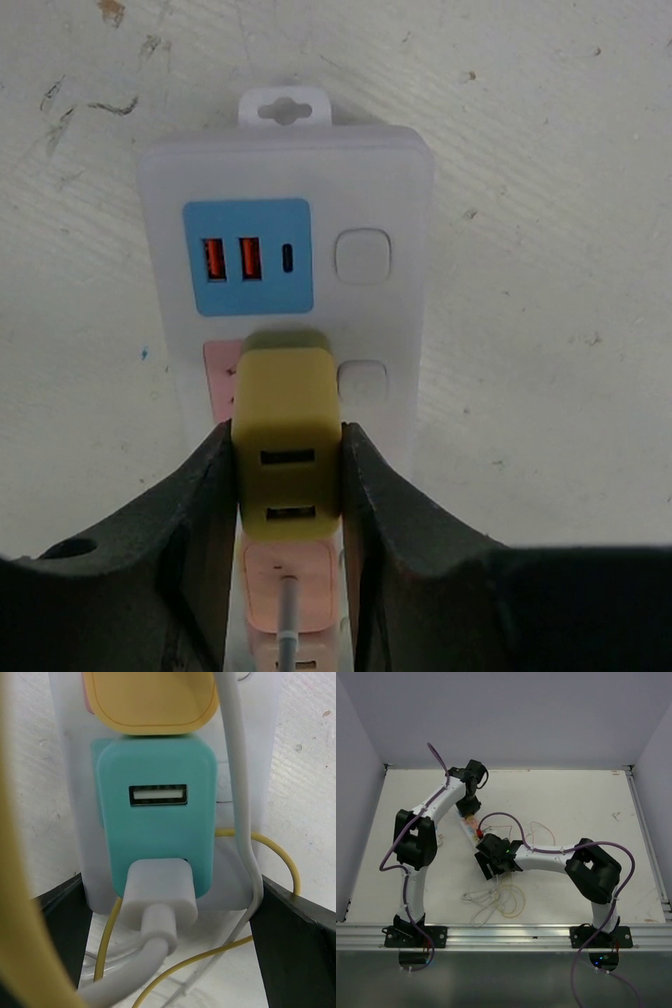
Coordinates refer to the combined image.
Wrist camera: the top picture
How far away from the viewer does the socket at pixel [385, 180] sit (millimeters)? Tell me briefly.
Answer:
The estimated depth of the socket at pixel [385, 180] from the camera is 141 mm.
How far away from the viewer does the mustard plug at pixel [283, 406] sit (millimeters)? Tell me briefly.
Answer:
The estimated depth of the mustard plug at pixel [283, 406] from the camera is 132 mm.
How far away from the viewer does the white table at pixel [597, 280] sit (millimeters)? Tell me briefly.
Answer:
The estimated depth of the white table at pixel [597, 280] from the camera is 210 mm.
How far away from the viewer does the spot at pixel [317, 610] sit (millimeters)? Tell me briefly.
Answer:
The estimated depth of the spot at pixel [317, 610] from the camera is 175 mm.
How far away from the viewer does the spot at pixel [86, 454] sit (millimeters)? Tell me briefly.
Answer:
The estimated depth of the spot at pixel [86, 454] from the camera is 233 mm.
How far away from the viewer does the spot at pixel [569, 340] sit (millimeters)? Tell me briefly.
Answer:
The estimated depth of the spot at pixel [569, 340] from the camera is 220 mm.
